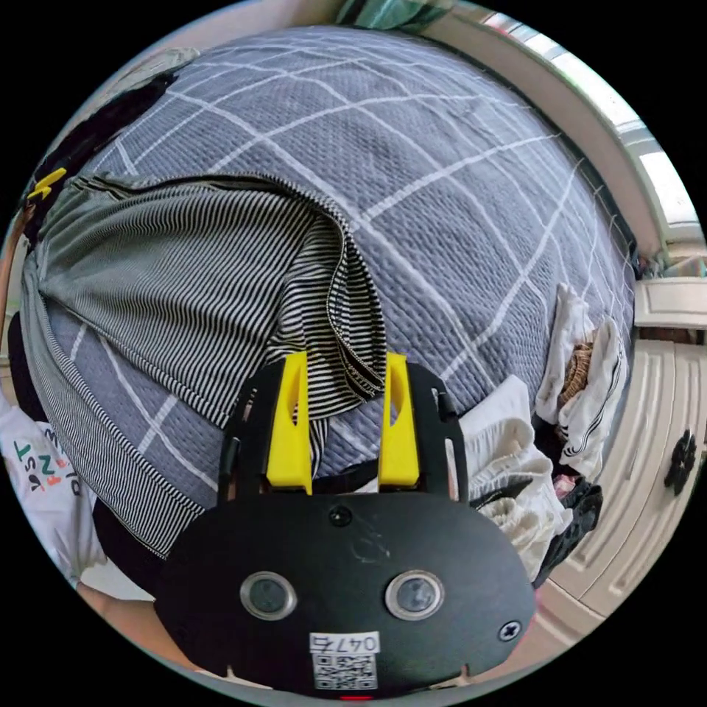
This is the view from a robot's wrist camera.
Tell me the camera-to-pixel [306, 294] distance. approx. 14.9 cm
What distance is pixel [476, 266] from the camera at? approx. 18.5 cm
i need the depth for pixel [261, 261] approx. 15.0 cm
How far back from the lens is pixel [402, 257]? approx. 17.2 cm
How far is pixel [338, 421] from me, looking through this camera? approx. 17.3 cm
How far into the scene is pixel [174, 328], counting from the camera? approx. 14.0 cm
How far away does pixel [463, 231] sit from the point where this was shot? approx. 18.1 cm
